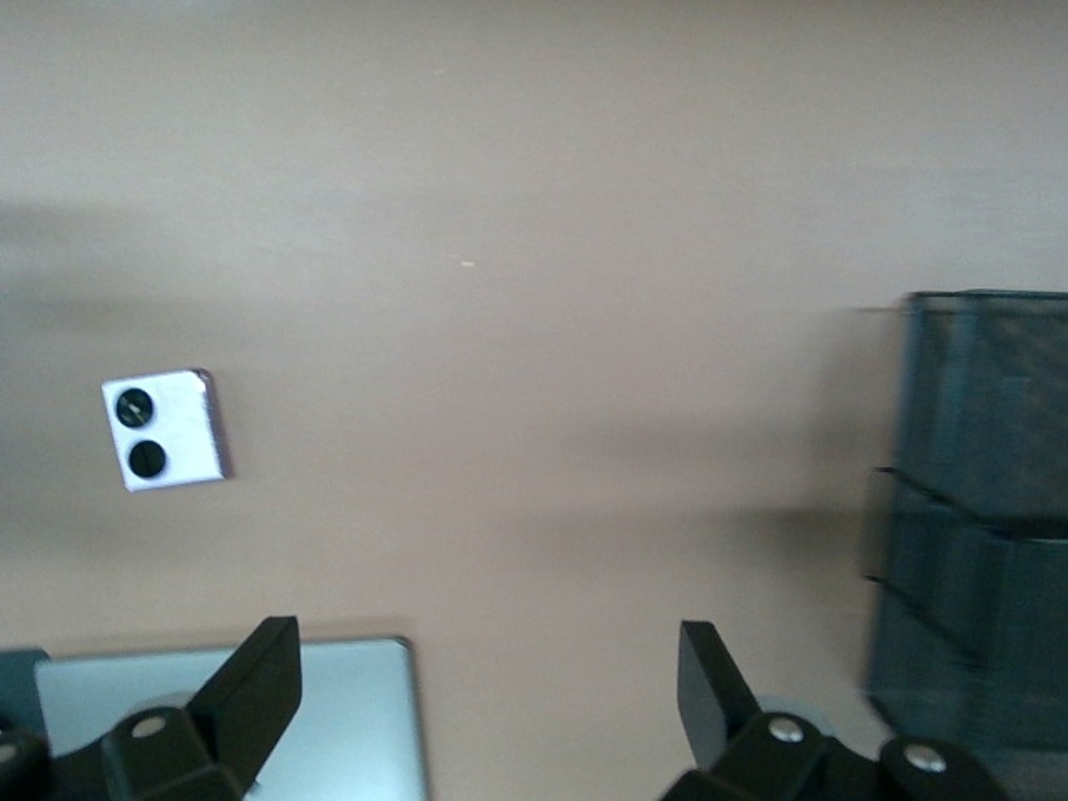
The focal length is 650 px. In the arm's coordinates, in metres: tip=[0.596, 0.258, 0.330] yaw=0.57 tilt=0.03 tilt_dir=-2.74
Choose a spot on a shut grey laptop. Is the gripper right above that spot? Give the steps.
Shut grey laptop: pixel (347, 720)
Where the gripper would land: (532, 432)
Error right in the picture ~ -0.154 m
Error up in the picture ~ -0.239 m
Picture right, in the arm's axes = (cos(yaw), sin(yaw)) = (cos(0.57), sin(0.57)) = (0.842, 0.540)
Picture up, in the arm's axes = (-sin(yaw), cos(yaw)) = (-0.540, 0.842)
Move = error right * picture right + error up * picture up = -0.154 * (0.842, 0.540) + (-0.239) * (-0.540, 0.842) = (-0.001, -0.284) m
Goal = tip + move = (0.596, 0.258) + (-0.001, -0.284) = (0.595, -0.026) m
Distance to move = sqrt((-0.001)**2 + (-0.284)**2) = 0.284 m
Lined up (within 0.02 m)? 0.284 >= 0.02, so no
